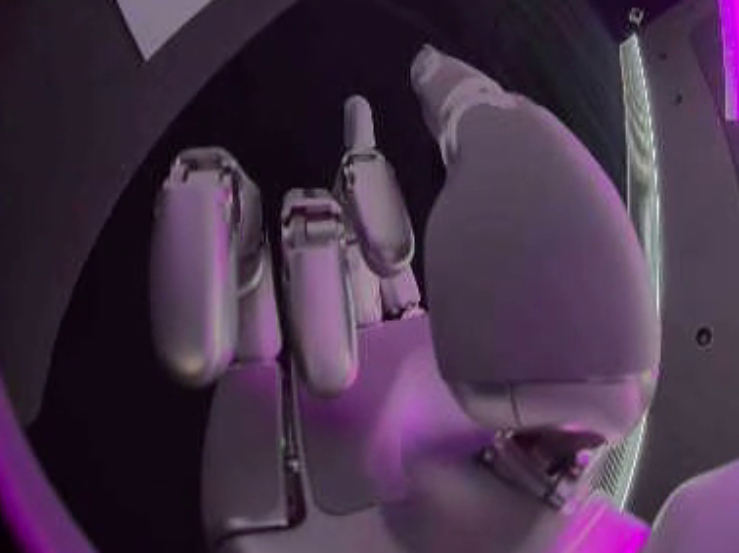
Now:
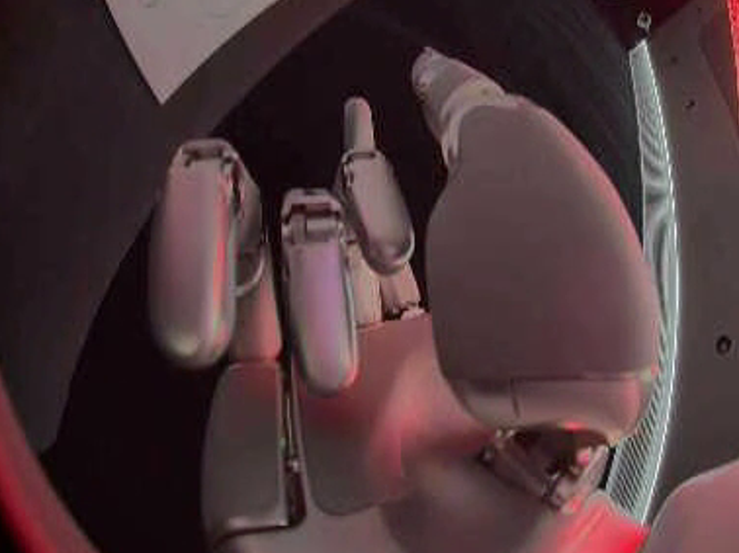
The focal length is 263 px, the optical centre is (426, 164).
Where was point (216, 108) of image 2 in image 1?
[200, 69]
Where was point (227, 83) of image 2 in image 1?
[213, 43]
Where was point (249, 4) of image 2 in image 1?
out of view
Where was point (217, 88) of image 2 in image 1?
[203, 49]
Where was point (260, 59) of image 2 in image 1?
[247, 22]
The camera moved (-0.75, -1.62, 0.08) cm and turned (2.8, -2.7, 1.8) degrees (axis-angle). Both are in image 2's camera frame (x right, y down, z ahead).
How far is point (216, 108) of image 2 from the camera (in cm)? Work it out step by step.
Same point in image 1: (200, 69)
Lens distortion: too large to triangulate
Estimated depth ≈ 23.8 cm
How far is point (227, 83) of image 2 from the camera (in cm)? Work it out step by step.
Same point in image 1: (213, 43)
Lens distortion: too large to triangulate
Estimated depth ≈ 23.7 cm
